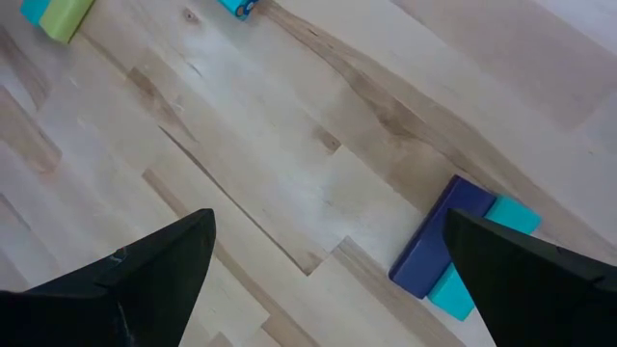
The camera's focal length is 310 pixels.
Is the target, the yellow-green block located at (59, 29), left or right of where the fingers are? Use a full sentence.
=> To grasp the yellow-green block located at (59, 29), the jaws have to slide left.
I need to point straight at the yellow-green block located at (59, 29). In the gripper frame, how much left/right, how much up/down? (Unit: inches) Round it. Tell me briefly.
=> Move the gripper 9 inches left and 3 inches up.
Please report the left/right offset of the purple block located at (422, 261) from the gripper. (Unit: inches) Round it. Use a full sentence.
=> In the left-right direction, the purple block located at (422, 261) is displaced from the claw by 2 inches right.
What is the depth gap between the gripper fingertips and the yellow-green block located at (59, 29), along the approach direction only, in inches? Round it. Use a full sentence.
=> Along where the gripper points, the separation between its tips and the yellow-green block located at (59, 29) is 8 inches.
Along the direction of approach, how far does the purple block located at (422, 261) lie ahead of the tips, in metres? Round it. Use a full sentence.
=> In the pointing direction, the distance still to close between the jaws and the purple block located at (422, 261) is 0.06 metres.
